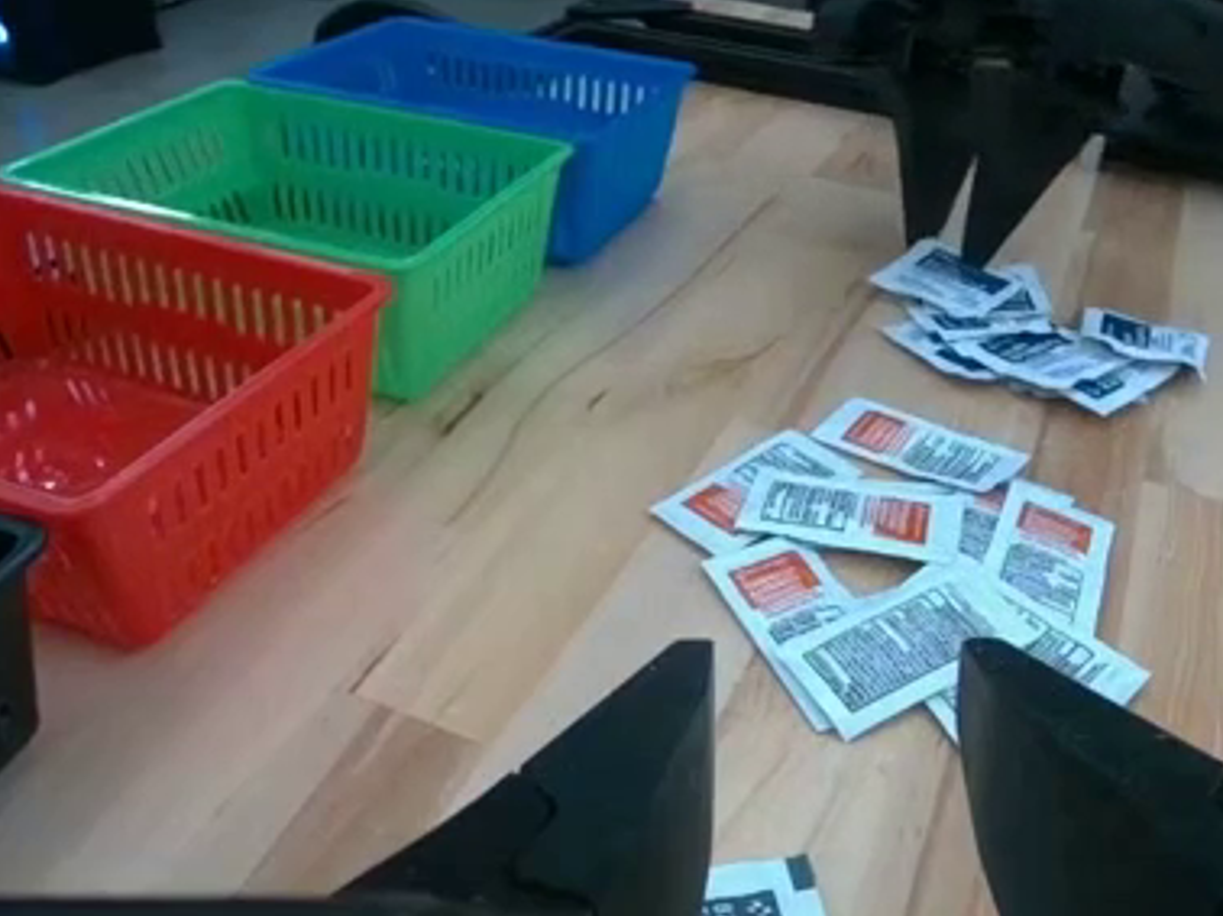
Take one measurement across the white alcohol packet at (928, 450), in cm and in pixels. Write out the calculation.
Physical size ~ 6.2 cm
Endpoints: (829, 416), (1009, 478)
Size in pixels = sqrt((1009 - 829)**2 + (478 - 416)**2) = 190 px
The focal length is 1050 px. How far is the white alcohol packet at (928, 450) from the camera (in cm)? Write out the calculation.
Depth = focal length * physical size / size in pixels = 1050 * 6.2 / 190 = 34.3 cm
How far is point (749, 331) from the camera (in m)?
0.393
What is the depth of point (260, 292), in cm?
30.1
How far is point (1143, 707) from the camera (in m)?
0.260
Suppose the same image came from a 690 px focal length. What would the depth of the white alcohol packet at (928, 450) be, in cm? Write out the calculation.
Depth = focal length * physical size / size in pixels = 690 * 6.2 / 190 = 22.5 cm
